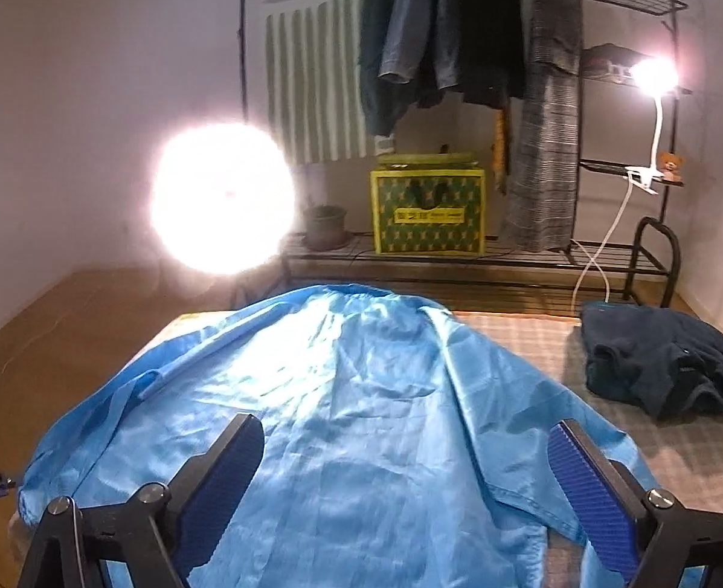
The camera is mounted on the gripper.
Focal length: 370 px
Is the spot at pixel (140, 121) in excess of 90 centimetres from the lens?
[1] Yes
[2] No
[1]
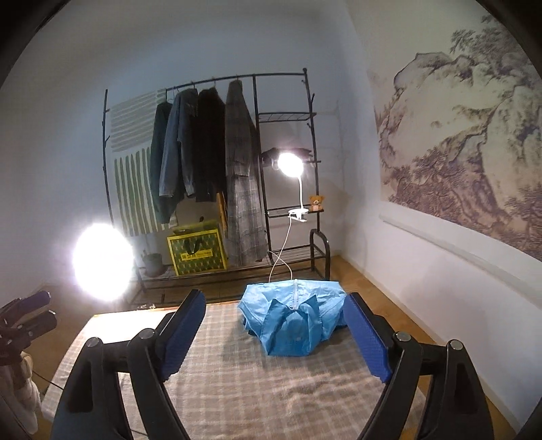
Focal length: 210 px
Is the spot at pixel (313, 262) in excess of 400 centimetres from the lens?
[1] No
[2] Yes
[1]
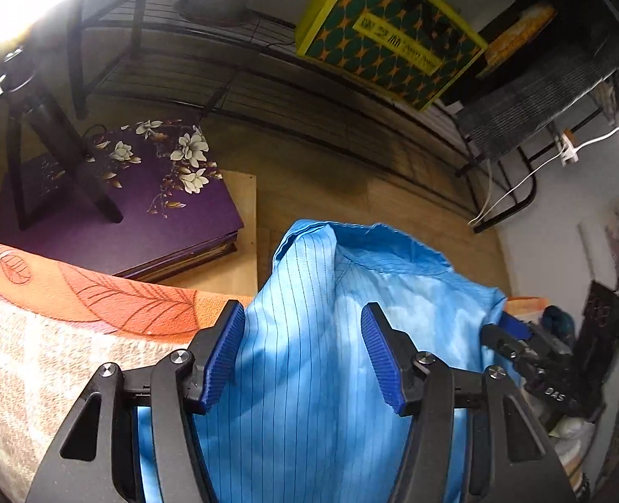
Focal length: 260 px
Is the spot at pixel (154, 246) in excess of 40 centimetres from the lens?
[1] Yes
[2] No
[2]
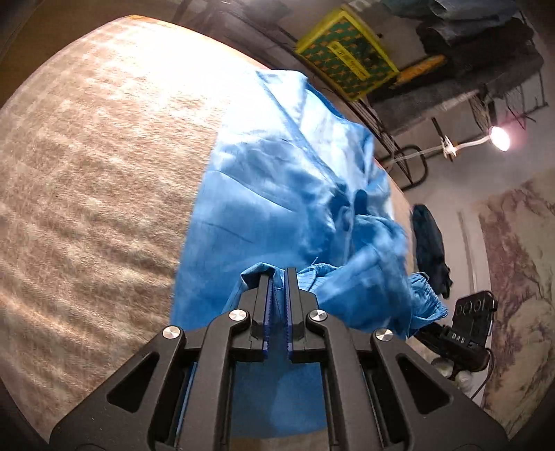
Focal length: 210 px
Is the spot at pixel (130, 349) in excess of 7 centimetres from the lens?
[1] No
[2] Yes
[2]
